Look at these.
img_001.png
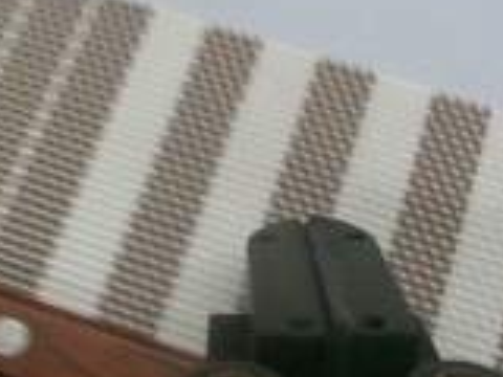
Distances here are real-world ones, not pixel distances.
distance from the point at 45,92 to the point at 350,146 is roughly 5.9 cm
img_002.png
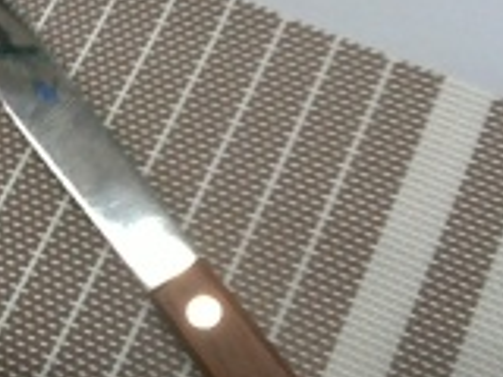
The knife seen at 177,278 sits 13.0 cm from the camera.
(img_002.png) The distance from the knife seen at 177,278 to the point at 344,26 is 6.9 cm.
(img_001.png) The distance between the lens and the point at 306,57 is 13.4 cm.
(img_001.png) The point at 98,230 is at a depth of 12.2 cm.
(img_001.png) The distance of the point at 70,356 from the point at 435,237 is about 6.6 cm.
